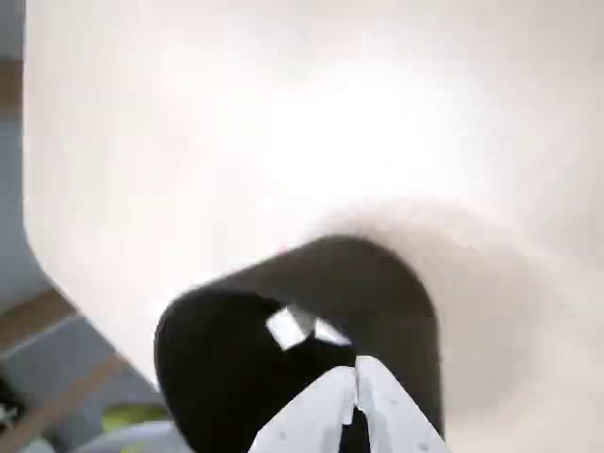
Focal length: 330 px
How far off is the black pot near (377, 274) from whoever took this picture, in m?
0.160 meters
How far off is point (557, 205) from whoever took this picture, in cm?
14.8 centimeters
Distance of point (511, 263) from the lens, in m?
0.167 meters
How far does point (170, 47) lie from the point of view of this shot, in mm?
223 millimeters
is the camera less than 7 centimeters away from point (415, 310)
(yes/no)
no
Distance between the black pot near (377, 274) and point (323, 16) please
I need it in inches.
5.4 inches
